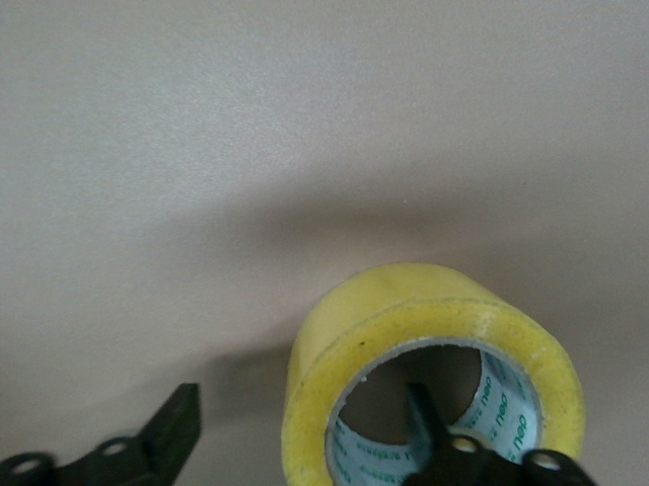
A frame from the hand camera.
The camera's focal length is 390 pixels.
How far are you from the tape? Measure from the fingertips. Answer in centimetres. 6.6
